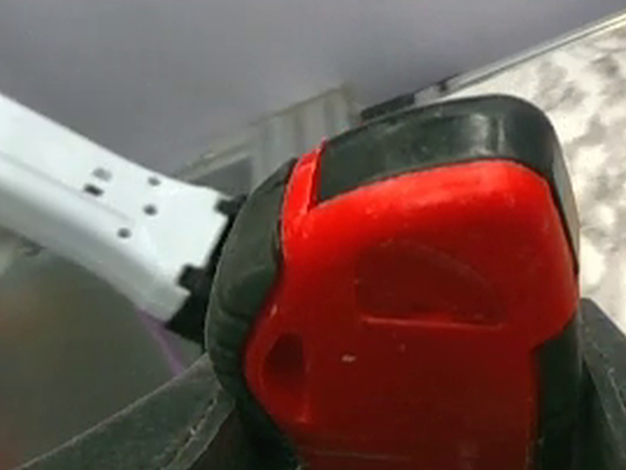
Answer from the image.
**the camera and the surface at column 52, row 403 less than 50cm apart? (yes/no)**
no

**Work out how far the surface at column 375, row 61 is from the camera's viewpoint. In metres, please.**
0.775m

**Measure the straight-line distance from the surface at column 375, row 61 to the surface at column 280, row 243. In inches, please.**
27.9in

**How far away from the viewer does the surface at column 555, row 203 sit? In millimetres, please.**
82mm

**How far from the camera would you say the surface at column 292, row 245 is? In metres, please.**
0.084m

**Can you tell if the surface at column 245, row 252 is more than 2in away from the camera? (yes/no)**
yes

